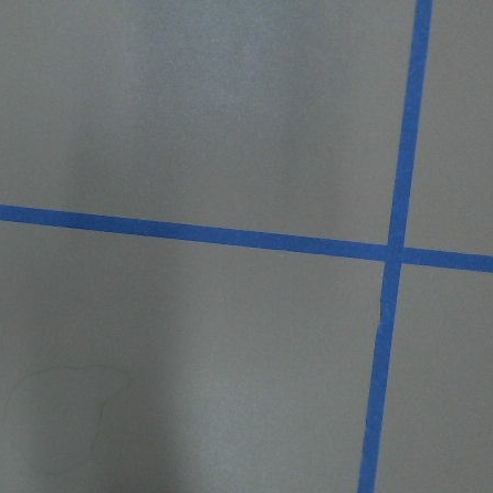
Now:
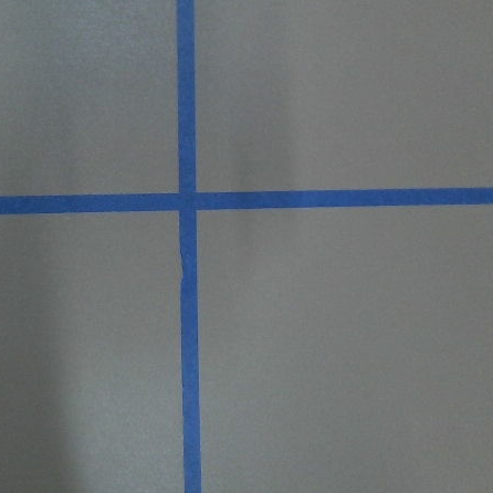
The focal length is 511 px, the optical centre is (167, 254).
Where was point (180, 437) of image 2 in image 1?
[357, 472]
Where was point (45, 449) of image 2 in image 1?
[231, 462]
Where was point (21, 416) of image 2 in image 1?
[214, 428]
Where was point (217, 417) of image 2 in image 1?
[395, 460]
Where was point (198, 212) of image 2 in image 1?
[403, 265]
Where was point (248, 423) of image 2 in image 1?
[424, 471]
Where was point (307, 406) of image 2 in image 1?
[485, 464]
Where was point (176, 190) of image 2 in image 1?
[385, 242]
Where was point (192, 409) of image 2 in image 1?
[372, 448]
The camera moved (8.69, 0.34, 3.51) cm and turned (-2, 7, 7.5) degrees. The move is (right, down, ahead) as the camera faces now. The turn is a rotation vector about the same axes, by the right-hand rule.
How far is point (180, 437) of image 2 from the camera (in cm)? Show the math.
Match in image 1: (357, 472)
Lens distortion: small
Corrected for the turn = (357, 472) rotated by (2, -7, -7.5) degrees = (311, 422)
Parallax in x = 311 − 180 = 131 px
Pixels from centre = 311 − 167 = 144 px
Depth = (focal length × move right − pixels from centre × move ahead) / parallax = (511 × 8.69 − 144 × 3.51) / 131 = (4440.59 − 505.44) / 131 = 3935.15 / 131 = 30.0 cm
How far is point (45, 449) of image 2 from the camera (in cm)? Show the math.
Match in image 1: (231, 462)
Lens distortion: small
Corrected for the turn = (231, 462) rotated by (2, -7, -7.5) degrees = (193, 434)
Parallax in x = 193 − 45 = 148 px
Pixels from centre = 193 − 167 = 26 px
Depth = (focal length × move right − pixels from centre × move ahead) / parallax = (511 × 8.69 − 26 × 3.51) / 148 = (4440.59 − 91.26) / 148 = 4349.33 / 148 = 29.4 cm
